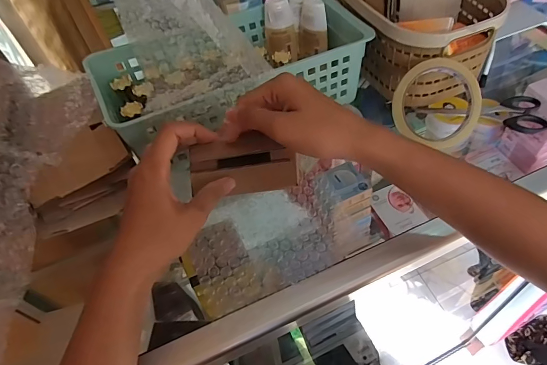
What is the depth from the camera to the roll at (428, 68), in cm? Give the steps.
Edge pixels: (443, 58), (443, 152)
Real size across the view ≈ 10.4 cm
Apparent size = 152 - 58 = 94 px
Focal length ≈ 370 px
Depth = focal length * real size / apparent size = 370 * 10.4 / 94 = 40.9 cm
